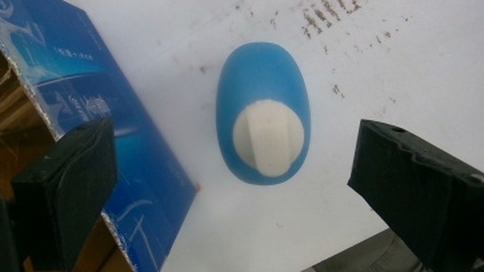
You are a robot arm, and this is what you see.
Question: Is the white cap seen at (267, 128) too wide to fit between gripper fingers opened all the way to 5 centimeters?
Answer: no

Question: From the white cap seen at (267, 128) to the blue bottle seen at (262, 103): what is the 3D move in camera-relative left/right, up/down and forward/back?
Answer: 0.1 centimeters left / 1.1 centimeters up / 0.9 centimeters forward

